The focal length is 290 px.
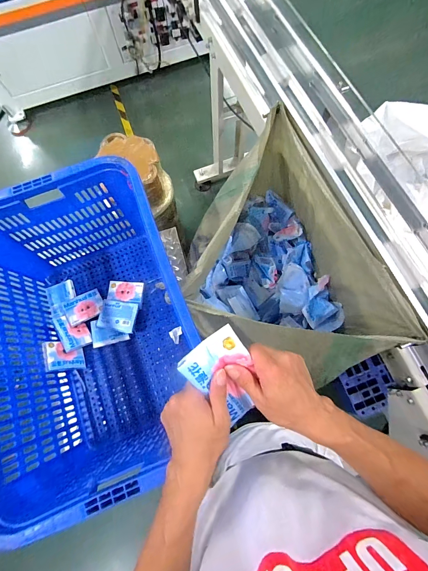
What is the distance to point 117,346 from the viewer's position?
986 millimetres

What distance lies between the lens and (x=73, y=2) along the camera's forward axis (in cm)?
175.2

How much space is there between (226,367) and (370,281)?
16.66 inches

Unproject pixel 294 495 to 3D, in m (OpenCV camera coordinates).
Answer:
(0.101, 0.262, 0.375)

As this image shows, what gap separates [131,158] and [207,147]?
162.1 cm

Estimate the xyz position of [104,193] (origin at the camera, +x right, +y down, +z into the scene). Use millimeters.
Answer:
(-329, -278, 841)

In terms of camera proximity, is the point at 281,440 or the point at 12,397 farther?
the point at 12,397

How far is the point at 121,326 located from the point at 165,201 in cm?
51.6

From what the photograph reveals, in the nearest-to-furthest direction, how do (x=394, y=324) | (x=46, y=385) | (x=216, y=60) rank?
(x=394, y=324) < (x=46, y=385) < (x=216, y=60)

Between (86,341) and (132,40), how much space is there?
2331 millimetres

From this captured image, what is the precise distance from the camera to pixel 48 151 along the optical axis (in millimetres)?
2354

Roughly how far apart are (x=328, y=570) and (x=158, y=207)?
3.349 ft

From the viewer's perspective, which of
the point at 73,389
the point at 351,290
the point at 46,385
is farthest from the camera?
the point at 73,389

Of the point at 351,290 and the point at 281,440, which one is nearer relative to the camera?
the point at 281,440

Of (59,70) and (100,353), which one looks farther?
(59,70)

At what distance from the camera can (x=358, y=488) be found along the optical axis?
1.326 ft

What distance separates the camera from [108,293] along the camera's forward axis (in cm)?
101.4

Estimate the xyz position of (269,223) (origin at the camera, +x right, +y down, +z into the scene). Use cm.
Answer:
(19.1, -21.5, 97.6)

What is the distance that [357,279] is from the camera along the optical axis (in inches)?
26.22

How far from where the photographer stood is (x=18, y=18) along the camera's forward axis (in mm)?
1718

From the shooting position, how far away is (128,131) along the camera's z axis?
7.147ft

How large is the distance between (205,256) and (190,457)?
0.444 meters

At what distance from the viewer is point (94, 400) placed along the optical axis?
0.964 metres
